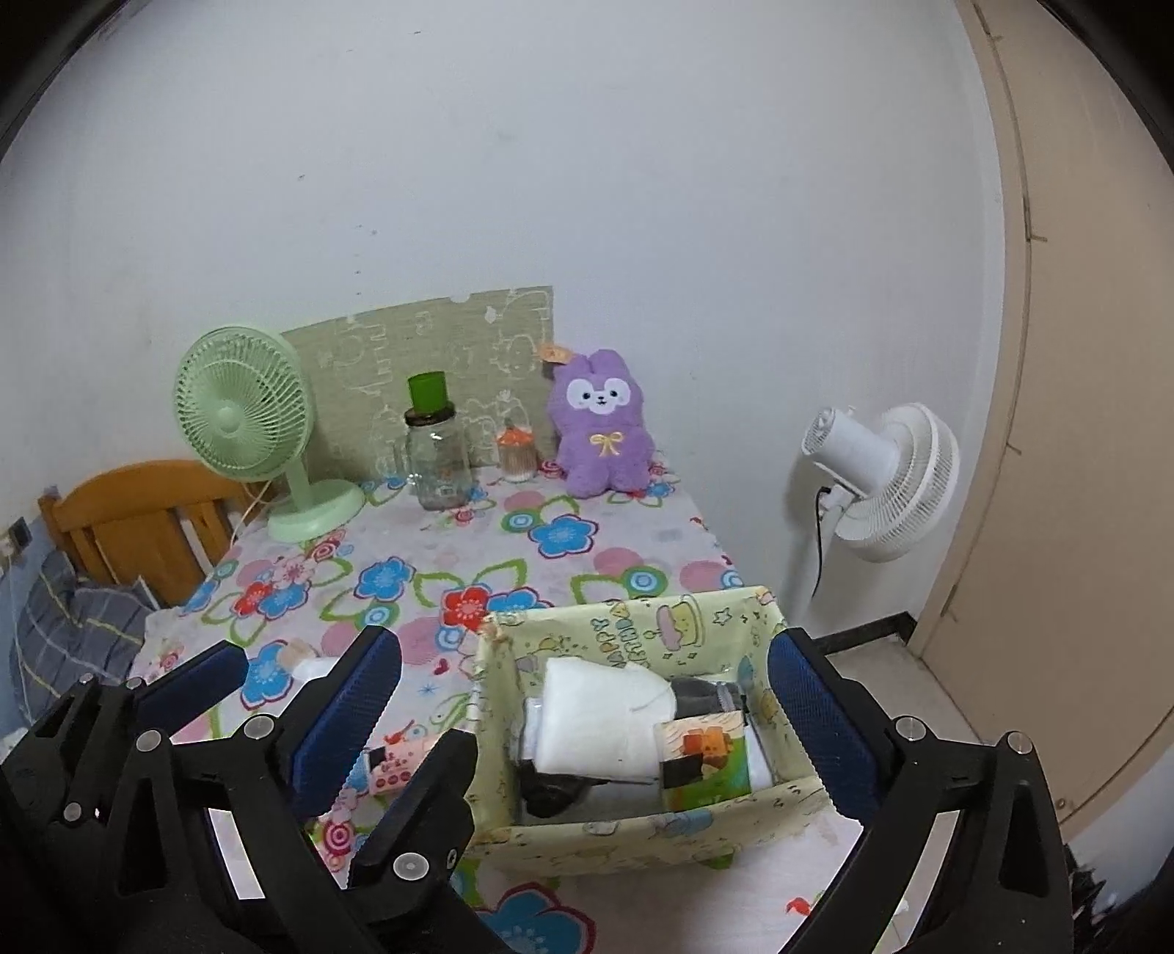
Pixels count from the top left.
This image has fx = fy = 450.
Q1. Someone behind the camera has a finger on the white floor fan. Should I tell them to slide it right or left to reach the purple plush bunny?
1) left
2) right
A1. 1

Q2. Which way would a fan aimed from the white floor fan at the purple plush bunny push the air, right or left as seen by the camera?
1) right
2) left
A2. 2

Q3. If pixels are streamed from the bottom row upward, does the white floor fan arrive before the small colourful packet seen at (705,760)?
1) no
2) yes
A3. 1

